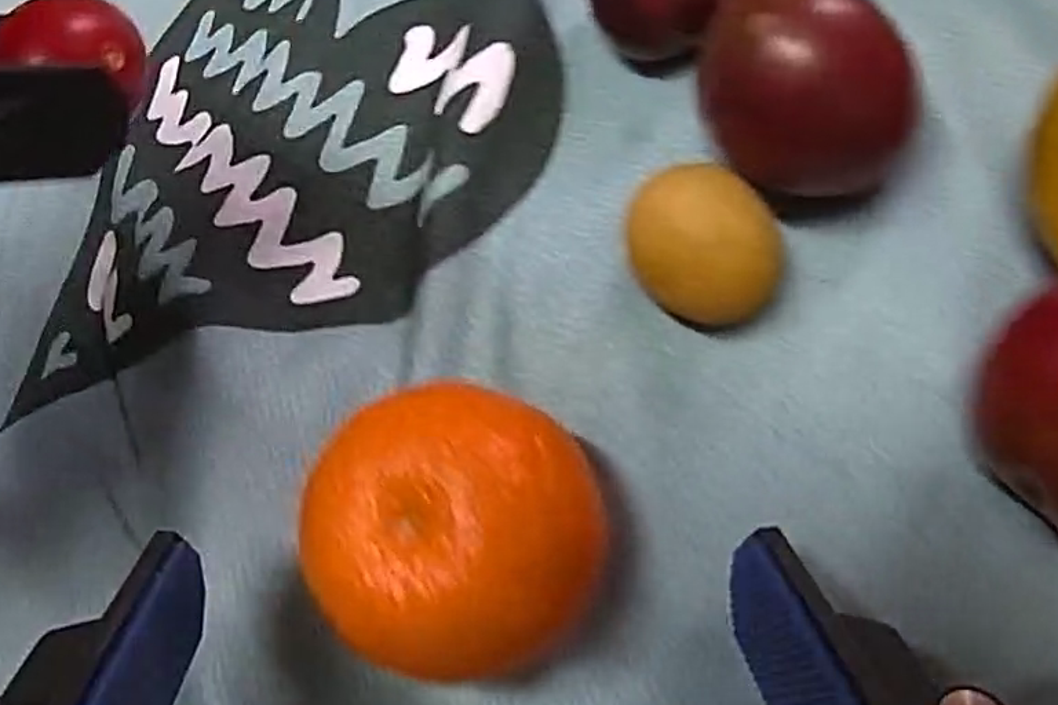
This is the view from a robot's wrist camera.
[request] Width of the pale round fruit at pixel column 701, row 240 please.
[reply] 1 inch
[request] How far from the pale round fruit at pixel column 701, row 240 is the red tomato at pixel column 58, row 29?
[reply] 4 inches
